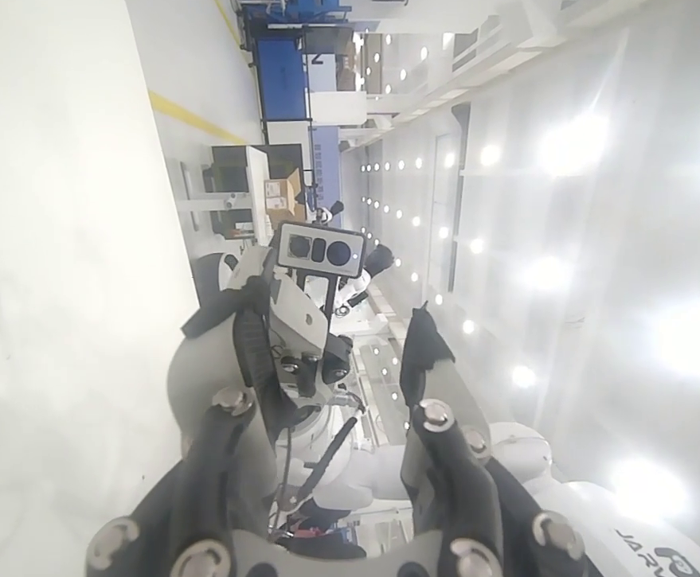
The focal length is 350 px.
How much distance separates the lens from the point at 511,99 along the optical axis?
5276 mm

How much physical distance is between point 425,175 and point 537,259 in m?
3.302

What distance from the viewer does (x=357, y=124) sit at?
6.950m

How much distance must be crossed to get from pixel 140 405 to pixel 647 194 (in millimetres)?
3917

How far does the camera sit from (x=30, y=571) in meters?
0.232

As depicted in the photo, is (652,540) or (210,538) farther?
(652,540)

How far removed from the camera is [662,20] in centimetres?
332.5

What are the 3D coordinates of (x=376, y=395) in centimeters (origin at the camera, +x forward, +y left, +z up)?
(620.7, -46.5, -198.5)

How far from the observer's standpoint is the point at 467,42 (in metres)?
5.577

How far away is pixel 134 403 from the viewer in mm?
398

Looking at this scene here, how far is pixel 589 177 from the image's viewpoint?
3735 millimetres

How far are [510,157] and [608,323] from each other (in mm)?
2705

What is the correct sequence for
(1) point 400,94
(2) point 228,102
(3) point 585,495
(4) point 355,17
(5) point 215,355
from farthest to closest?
(1) point 400,94 → (4) point 355,17 → (2) point 228,102 → (3) point 585,495 → (5) point 215,355

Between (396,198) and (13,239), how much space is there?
791.2 cm

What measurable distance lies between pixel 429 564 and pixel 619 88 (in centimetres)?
470.0

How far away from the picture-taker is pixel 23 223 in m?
0.290

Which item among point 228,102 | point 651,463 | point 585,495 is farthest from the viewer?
point 228,102

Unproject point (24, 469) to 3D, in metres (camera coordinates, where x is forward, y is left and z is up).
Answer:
(0.245, 0.241, -0.135)

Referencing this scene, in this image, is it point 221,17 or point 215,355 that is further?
point 221,17

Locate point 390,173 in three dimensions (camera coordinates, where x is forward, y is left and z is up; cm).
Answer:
(795.0, -85.4, 238.4)

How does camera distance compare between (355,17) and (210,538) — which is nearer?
(210,538)

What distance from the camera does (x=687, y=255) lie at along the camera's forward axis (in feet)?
9.116

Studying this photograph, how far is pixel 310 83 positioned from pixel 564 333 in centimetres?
557.3
